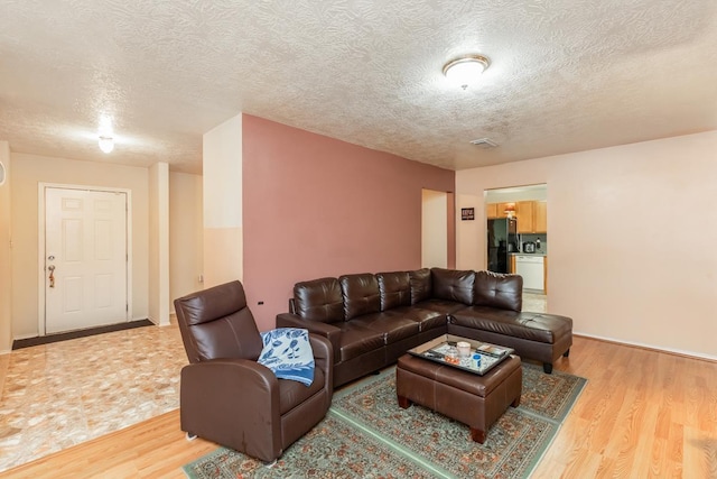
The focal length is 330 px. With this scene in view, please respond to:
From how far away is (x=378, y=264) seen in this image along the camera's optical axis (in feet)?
15.4

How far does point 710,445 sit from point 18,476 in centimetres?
435

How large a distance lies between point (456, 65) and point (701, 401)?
3.40 metres

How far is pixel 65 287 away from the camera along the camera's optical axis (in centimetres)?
483

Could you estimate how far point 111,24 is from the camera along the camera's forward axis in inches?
70.5

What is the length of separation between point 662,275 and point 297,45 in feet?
15.7

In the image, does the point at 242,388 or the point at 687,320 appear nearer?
the point at 242,388

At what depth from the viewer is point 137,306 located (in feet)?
18.0

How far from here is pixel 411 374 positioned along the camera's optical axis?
8.30 feet

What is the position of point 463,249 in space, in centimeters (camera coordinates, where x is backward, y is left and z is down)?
(-594, -189, 18)

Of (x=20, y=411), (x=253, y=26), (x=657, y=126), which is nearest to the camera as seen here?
(x=253, y=26)

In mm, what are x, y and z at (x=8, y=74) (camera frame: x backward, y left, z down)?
(-2344, 2493, -1173)

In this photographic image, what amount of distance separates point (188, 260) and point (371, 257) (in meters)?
3.57

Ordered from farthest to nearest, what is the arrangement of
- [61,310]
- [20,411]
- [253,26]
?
[61,310]
[20,411]
[253,26]

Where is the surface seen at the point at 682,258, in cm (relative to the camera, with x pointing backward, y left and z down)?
(-387, -381, 22)

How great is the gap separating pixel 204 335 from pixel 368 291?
201 cm

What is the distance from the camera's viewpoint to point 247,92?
8.80 feet

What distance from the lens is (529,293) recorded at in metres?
7.37

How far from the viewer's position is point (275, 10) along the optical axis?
1692 millimetres

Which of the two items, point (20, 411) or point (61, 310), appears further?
point (61, 310)

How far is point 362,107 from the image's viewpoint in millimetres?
3000

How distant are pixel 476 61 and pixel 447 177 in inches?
151

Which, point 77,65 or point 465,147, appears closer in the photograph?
point 77,65
